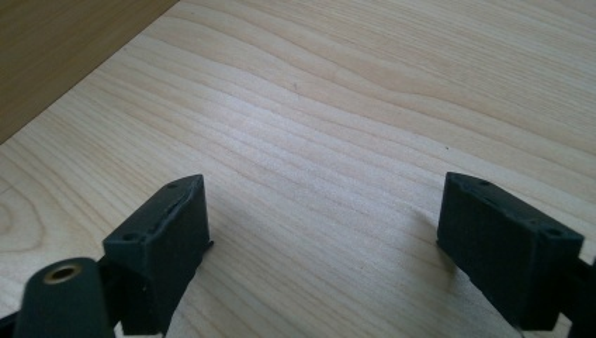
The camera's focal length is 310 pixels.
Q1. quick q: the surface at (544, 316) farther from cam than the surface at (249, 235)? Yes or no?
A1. no

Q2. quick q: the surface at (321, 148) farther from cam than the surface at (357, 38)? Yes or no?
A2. no

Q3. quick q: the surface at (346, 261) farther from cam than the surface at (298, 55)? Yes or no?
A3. no

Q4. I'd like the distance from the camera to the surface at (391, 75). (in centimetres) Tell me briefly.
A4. About 13.8 cm from the camera.

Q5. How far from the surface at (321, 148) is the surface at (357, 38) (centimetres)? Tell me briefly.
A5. ~6.8 cm

